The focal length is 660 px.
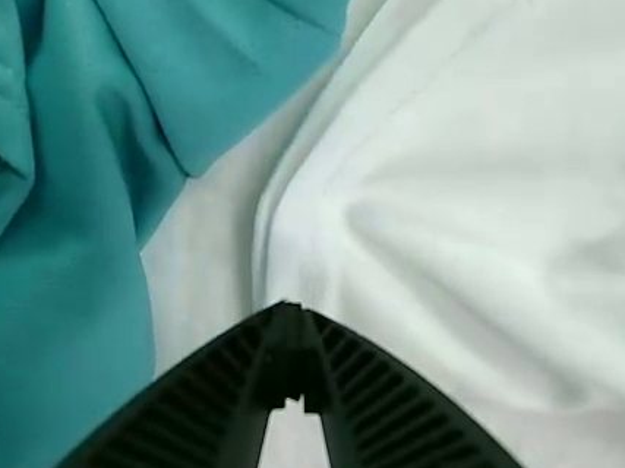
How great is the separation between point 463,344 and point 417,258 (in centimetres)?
2.7

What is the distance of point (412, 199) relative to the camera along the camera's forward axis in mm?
169

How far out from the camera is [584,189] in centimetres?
16.8

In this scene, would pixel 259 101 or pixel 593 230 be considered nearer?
pixel 259 101

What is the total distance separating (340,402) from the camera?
0.102 metres

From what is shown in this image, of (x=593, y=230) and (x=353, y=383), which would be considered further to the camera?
(x=593, y=230)

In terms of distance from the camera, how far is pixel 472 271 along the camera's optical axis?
0.551ft

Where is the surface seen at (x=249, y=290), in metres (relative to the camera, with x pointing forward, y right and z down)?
(0.183, -0.017, 0.016)

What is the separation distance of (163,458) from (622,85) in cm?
13.7

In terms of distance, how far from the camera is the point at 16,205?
140mm

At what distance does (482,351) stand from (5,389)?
0.381 feet

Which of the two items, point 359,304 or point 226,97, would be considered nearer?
point 226,97

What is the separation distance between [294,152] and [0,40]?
7.0cm

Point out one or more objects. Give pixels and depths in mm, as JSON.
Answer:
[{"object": "teal shirt", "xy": [28, 171], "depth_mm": 136}, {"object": "white shirt", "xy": [554, 142], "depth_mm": 165}]

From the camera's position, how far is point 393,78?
161 mm

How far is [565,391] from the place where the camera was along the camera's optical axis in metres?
0.177

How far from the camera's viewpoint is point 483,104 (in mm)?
163

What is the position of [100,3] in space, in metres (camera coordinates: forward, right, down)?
(0.128, -0.041, -0.044)
